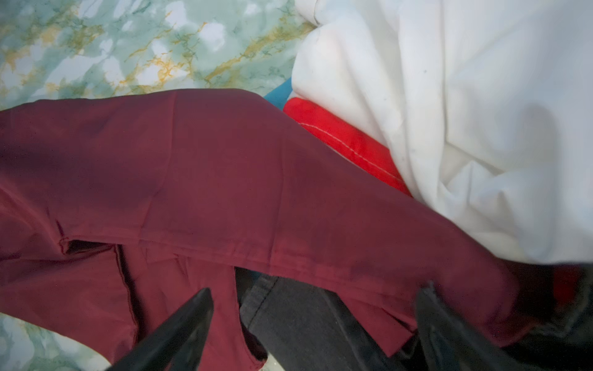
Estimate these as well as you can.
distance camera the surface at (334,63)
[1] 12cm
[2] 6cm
1
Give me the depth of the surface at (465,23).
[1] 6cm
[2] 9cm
2
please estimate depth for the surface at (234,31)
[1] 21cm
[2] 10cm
1
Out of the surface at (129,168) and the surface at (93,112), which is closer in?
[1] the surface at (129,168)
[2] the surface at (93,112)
1
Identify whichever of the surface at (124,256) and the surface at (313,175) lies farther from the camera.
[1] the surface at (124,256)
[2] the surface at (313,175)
1
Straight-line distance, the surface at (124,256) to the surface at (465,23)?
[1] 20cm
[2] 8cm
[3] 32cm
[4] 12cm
3
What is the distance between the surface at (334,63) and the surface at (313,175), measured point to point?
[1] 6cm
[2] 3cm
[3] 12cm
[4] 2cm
1
